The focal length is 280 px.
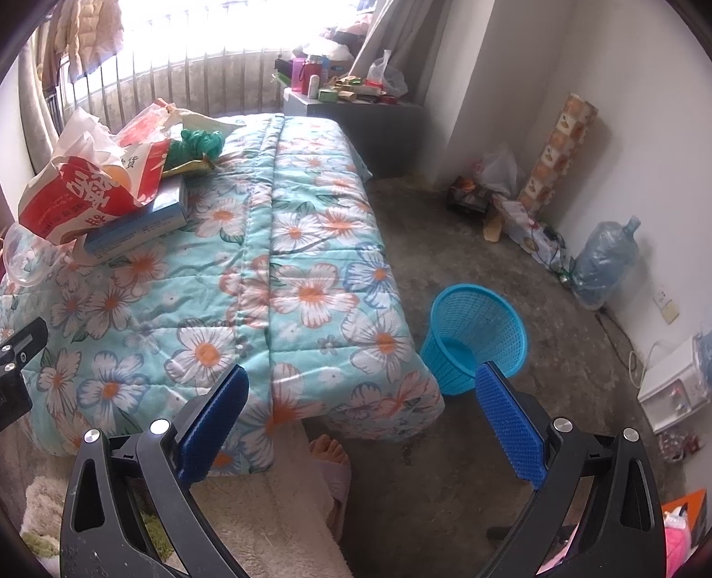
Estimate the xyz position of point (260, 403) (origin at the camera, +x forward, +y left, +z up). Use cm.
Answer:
(17.2, 6.6, -7.8)

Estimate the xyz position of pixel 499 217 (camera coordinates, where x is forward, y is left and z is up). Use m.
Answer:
(1.165, -0.674, 0.337)

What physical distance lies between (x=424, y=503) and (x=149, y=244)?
0.728 metres

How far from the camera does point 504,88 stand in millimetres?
948

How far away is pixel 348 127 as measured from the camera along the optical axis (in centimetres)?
101.6

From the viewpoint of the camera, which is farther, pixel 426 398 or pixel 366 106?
pixel 366 106

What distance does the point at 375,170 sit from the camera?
1259 mm

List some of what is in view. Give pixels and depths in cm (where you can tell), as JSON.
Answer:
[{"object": "blue box", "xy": [137, 222], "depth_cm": 21.6}, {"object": "floral quilt", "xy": [274, 272], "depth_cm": 24.5}, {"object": "blue mesh bin", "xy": [476, 335]}, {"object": "cluttered side table", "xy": [352, 101], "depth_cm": 94.2}, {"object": "water jug", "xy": [604, 265]}, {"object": "green crumpled bag", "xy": [198, 143], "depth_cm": 28.5}]

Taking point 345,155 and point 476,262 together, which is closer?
point 345,155

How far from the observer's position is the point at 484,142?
3.900 feet

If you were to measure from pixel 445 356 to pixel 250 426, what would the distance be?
454 mm

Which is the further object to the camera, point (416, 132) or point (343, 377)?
point (416, 132)

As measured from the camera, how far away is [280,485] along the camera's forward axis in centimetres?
19.3

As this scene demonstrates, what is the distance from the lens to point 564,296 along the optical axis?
101.6 centimetres

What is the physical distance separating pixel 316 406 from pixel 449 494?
59.9 centimetres

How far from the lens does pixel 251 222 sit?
27.1 centimetres

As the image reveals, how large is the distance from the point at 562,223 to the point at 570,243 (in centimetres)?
11.8

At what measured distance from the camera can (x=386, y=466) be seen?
564mm
